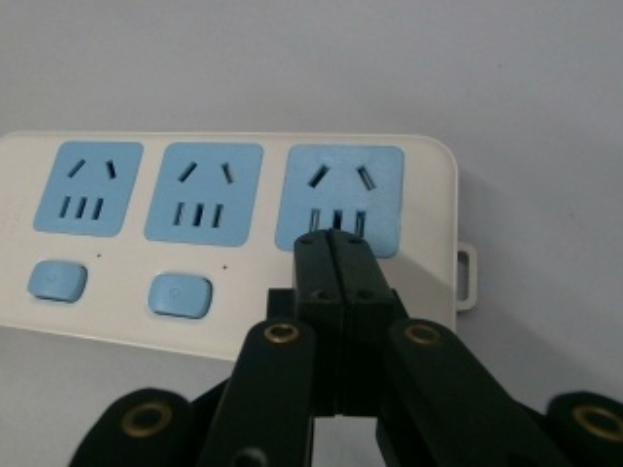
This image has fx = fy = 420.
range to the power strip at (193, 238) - 0.124 metres.
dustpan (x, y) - Not in this picture.
